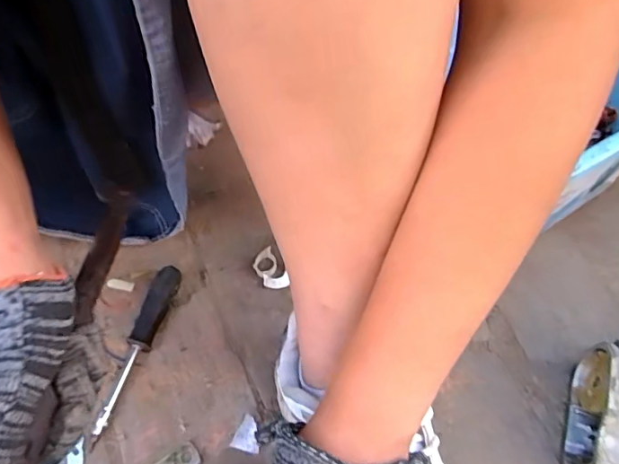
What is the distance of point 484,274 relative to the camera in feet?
0.772

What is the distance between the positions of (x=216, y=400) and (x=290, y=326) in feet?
0.385

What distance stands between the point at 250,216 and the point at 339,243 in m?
0.302

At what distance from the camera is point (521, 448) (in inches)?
16.24

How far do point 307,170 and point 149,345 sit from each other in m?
0.294

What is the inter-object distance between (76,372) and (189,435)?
6.42 inches

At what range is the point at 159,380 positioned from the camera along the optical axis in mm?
457

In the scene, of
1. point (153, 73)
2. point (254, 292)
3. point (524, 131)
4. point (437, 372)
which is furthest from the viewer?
point (254, 292)

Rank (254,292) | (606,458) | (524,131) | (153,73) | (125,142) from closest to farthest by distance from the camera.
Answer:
(524,131), (153,73), (606,458), (125,142), (254,292)

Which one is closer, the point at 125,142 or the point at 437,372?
the point at 437,372

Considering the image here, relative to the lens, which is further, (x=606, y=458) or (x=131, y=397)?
(x=131, y=397)

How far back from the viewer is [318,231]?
0.894ft

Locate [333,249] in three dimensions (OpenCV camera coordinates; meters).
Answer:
(0.013, 0.011, 0.277)

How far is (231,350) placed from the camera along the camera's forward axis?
1.544 ft

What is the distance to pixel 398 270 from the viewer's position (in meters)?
0.257

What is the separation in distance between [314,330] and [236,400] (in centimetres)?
16.7

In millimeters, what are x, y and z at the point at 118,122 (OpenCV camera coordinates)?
(-147, -82, 422)

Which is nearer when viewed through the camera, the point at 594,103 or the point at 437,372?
the point at 594,103

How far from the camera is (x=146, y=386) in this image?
17.87 inches

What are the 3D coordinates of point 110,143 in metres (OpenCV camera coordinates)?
(-0.159, -0.069, 0.439)

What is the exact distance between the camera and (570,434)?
0.411 meters

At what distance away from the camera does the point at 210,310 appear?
494 millimetres

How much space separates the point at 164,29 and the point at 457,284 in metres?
0.201
